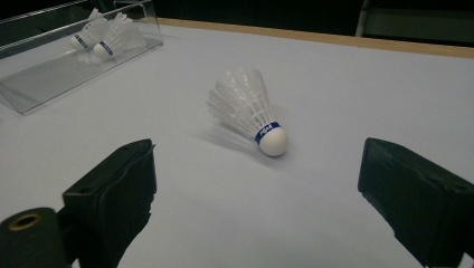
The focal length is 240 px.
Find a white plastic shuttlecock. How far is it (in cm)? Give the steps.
Pixel: (239, 106)
Endpoints: (226, 73), (259, 148)
Span in pixels = √((259 − 226)² + (148 − 73)²) = 82 px
True span ≈ 7.2 cm
Distance = focal length × true span / span in pixels = 240 × 7.2 / 82 = 21.1 cm
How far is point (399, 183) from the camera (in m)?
0.074
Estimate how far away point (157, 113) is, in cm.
28.0
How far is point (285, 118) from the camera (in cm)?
25.2
